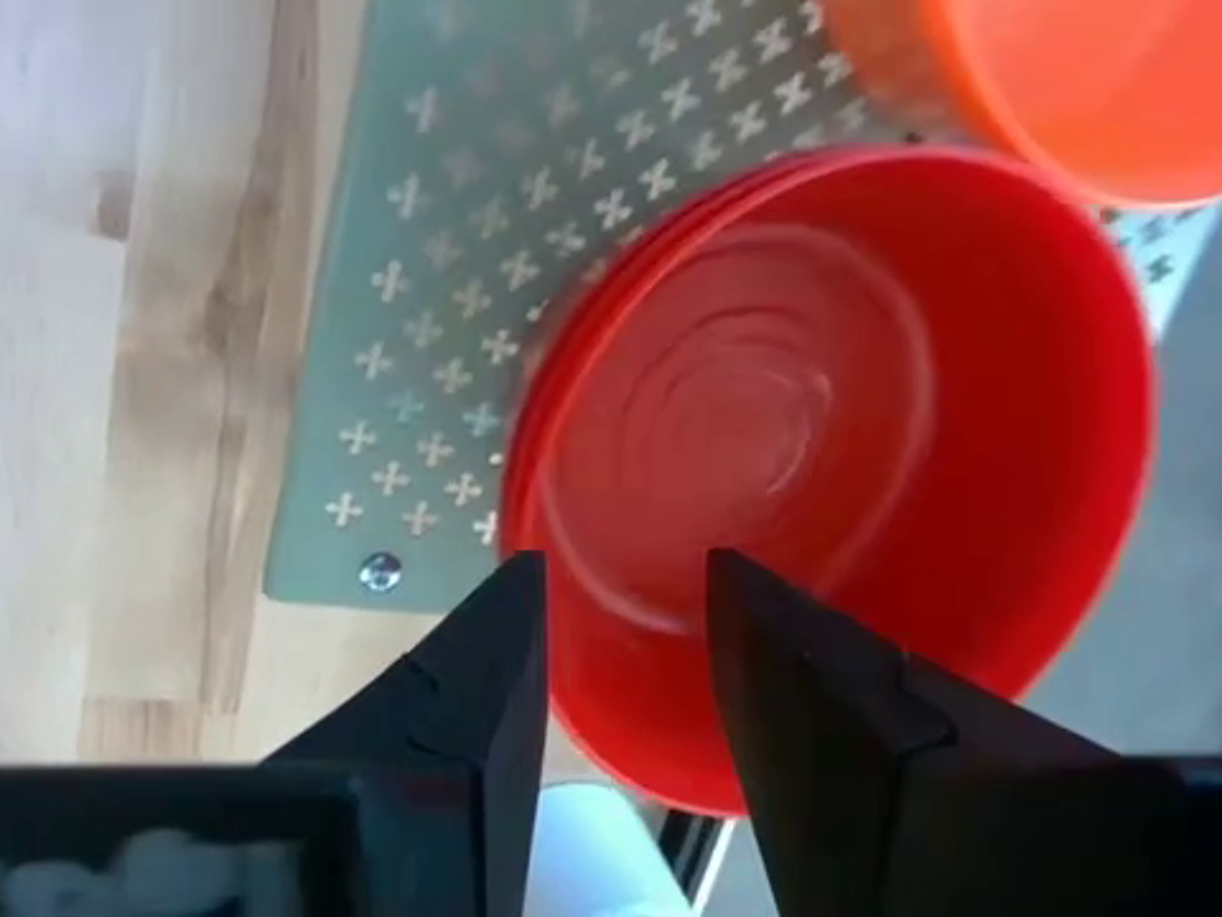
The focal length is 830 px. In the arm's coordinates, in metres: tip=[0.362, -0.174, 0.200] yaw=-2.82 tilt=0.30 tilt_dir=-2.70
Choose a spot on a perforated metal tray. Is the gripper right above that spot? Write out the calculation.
Perforated metal tray: pixel (495, 230)
Where the gripper would land: (510, 431)
Gap right in the picture ~ -0.003 m
Gap up in the picture ~ 0.042 m
Picture right, in the arm's axes = (cos(yaw), sin(yaw)) = (cos(-2.82), sin(-2.82)) = (-0.949, -0.316)
Picture up, in the arm's axes = (-sin(yaw), cos(yaw)) = (0.316, -0.949)
Move = gap right * picture right + gap up * picture up = -0.003 * (-0.949, -0.316) + 0.042 * (0.316, -0.949) = (0.016, -0.039) m
Goal = tip + move = (0.362, -0.174) + (0.016, -0.039) = (0.378, -0.213) m
Length of the move = sqrt(0.016**2 + (-0.039)**2) = 0.042 m
Lined up (within 0.02 m)? 0.042 >= 0.02, so no
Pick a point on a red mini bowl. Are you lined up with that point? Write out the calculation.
Red mini bowl: pixel (851, 436)
Where the gripper would land: (510, 431)
Gap right in the picture ~ 0.077 m
Gap up in the picture ~ -0.003 m
Picture right, in the arm's axes = (cos(yaw), sin(yaw)) = (cos(-2.82), sin(-2.82)) = (-0.949, -0.316)
Picture up, in the arm's axes = (-sin(yaw), cos(yaw)) = (0.316, -0.949)
Move = gap right * picture right + gap up * picture up = 0.077 * (-0.949, -0.316) + (-0.003) * (0.316, -0.949) = (-0.074, -0.021) m
Goal = tip + move = (0.362, -0.174) + (-0.074, -0.021) = (0.288, -0.195) m
Length of the move = sqrt((-0.074)**2 + (-0.021)**2) = 0.077 m
Lined up (within 0.02 m)? 0.077 >= 0.02, so no
